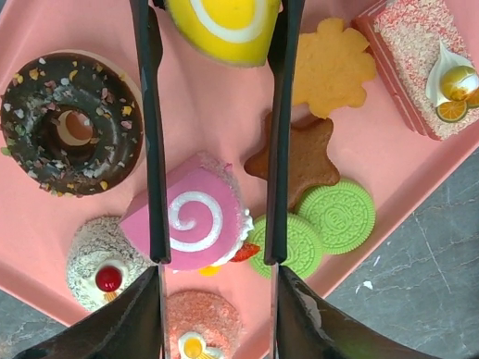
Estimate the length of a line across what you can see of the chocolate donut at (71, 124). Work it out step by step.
Real size ≈ 6.4 cm
Edges: (64, 52), (77, 195)
Size in pixels = √((77 − 64)² + (195 − 52)²) = 144 px
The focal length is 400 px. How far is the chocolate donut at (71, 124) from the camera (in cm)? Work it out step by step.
Distance = focal length × real size ÷ size in pixels = 400 × 6.4 ÷ 144 = 17.8 cm
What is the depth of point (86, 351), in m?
0.076
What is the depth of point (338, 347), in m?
0.076
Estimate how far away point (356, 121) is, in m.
0.209
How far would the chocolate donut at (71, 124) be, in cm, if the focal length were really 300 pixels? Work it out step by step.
Distance = focal length × real size ÷ size in pixels = 300 × 6.4 ÷ 144 = 13.3 cm
